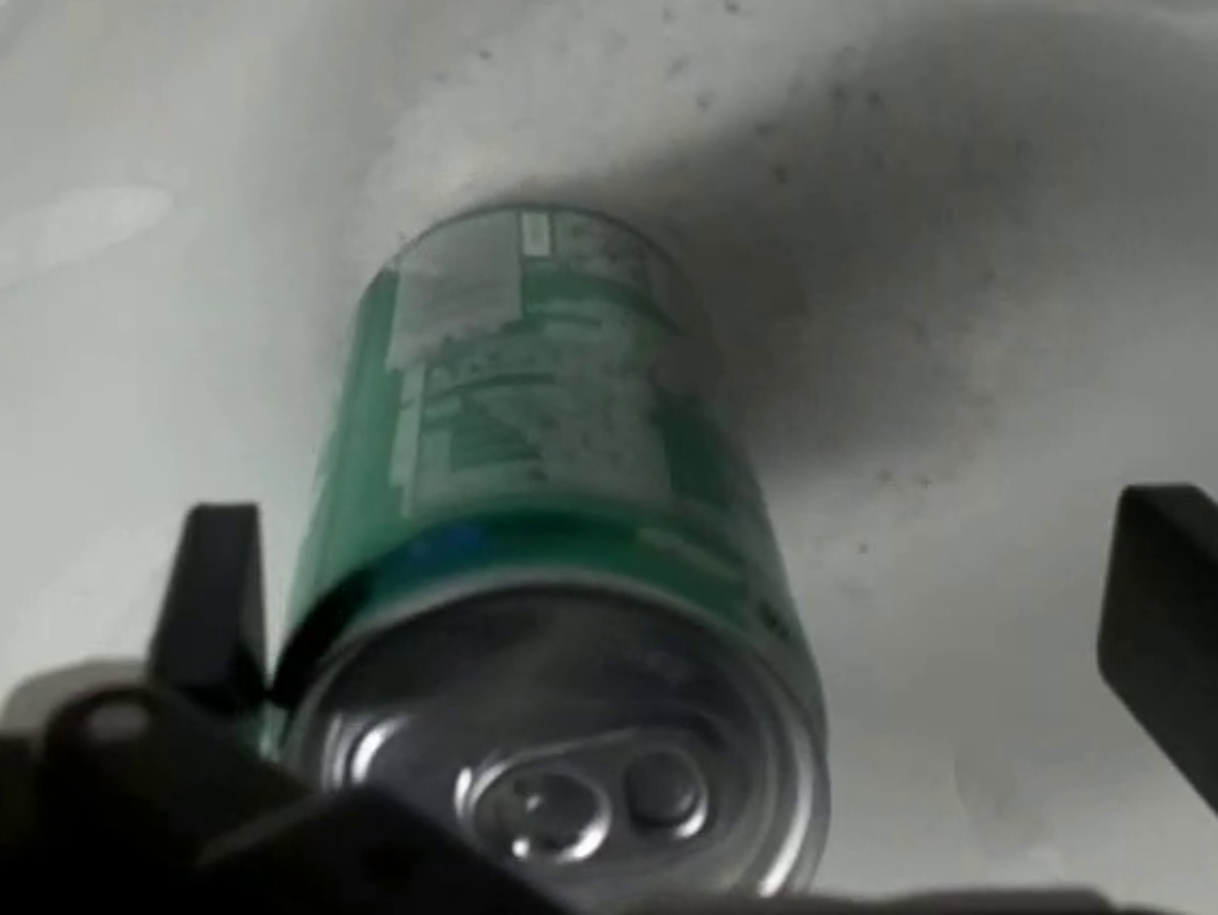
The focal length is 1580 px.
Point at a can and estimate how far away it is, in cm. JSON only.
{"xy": [543, 674], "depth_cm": 14.5}
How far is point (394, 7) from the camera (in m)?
0.22
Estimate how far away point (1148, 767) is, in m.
0.27
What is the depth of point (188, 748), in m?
0.11
